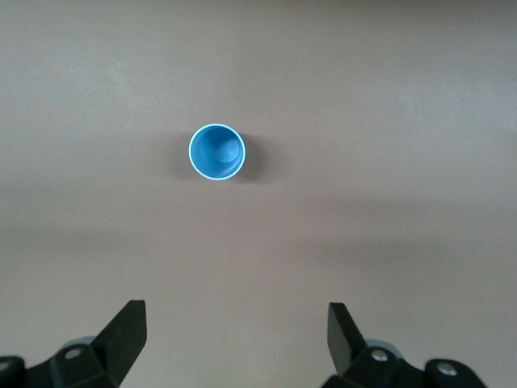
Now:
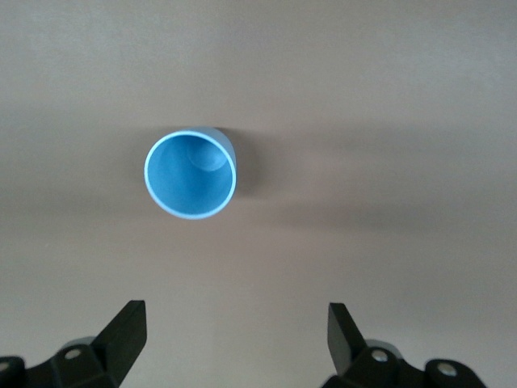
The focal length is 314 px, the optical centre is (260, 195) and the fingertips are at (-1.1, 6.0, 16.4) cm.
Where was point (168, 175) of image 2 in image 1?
[200, 157]
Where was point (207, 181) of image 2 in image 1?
[223, 166]
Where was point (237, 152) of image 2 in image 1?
[249, 150]
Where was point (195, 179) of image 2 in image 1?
[216, 164]
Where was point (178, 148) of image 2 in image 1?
[206, 142]
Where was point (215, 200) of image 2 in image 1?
[229, 171]
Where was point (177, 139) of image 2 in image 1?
[209, 132]
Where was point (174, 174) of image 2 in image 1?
[203, 158]
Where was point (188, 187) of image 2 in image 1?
[211, 166]
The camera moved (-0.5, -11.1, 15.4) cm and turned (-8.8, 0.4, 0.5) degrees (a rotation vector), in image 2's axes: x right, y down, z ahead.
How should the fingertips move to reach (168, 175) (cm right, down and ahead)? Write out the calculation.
In image 1: (200, 157)
Lens distortion: small
Without the rotation = (200, 157) rotated by (8.8, -0.4, -0.5) degrees = (195, 107)
Parallax in y = 107 − 175 = -68 px
Pixels from centre = 107 − 195 = -88 px
Depth = (focal length × move down − pixels from centre × move ahead) / parallax = (314 × (-11.1) − (-88) × 15.4) / (-68) = (-3485.4 − (-1355.2)) / (-68) = -2130.2 / (-68) = 31.3 cm
Right of the camera = (x − centre x) × depth / focal length = (168 − 260) × 31.3 / 314 = -9.2 cm
Down from the camera = (y − centre y) × depth / focal length = (175 − 195) × 31.3 / 314 = -2.0 cm
Offset = (right, down, depth) − fingertips = (-9.2, -2.0, 31.3) − (-1.1, 6.0, 16.4) = (-8.1, -8.0, 14.9) cm
Between the fingers? no
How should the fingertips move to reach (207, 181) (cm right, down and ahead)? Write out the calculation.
In image 1: (223, 166)
Lens distortion: small
Without the rotation = (223, 166) rotated by (8.8, -0.4, -0.5) degrees = (219, 117)
Parallax in y = 117 − 181 = -64 px
Pixels from centre = 117 − 195 = -78 px
Depth = (focal length × move down − pixels from centre × move ahead) / parallax = (314 × (-11.1) − (-78) × 15.4) / (-64) = (-3485.4 − (-1201.2)) / (-64) = -2284.2 / (-64) = 35.7 cm
Right of the camera = (x − centre x) × depth / focal length = (207 − 260) × 35.7 / 314 = -6.0 cm
Down from the camera = (y − centre y) × depth / focal length = (181 − 195) × 35.7 / 314 = -1.6 cm
Offset = (right, down, depth) − fingertips = (-6.0, -1.6, 35.7) − (-1.1, 6.0, 16.4) = (-4.9, -7.6, 19.3) cm
Between the fingers? no
